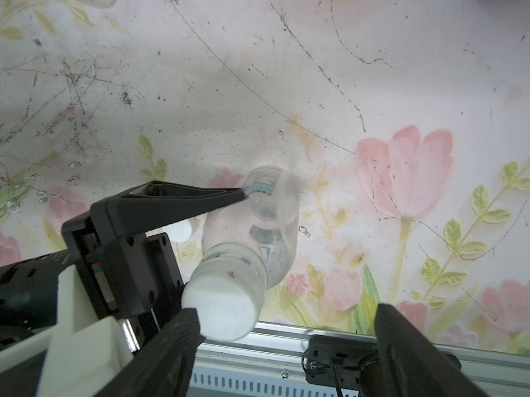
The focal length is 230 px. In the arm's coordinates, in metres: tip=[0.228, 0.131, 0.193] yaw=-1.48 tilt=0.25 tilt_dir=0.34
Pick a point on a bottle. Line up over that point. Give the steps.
Bottle: pixel (250, 231)
Going straight down, the gripper lands at: (295, 199)
Gap right in the picture ~ -0.027 m
Gap up in the picture ~ 0.012 m (as if seen from straight overhead; perspective puts the point's pixel below the landing spot)
Picture right, in the arm's axes = (cos(yaw), sin(yaw)) = (cos(-1.48), sin(-1.48)) = (0.091, -0.996)
Picture up, in the arm's axes = (-sin(yaw), cos(yaw)) = (0.996, 0.091)
Move = gap right * picture right + gap up * picture up = -0.027 * (0.091, -0.996) + 0.012 * (0.996, 0.091) = (0.009, 0.028) m
New position = tip + move = (0.228, 0.131) + (0.009, 0.028) = (0.237, 0.159) m
Distance to move = sqrt(0.009**2 + 0.028**2) = 0.029 m
Already lined up (within 0.02 m)? 0.029 >= 0.02, so no
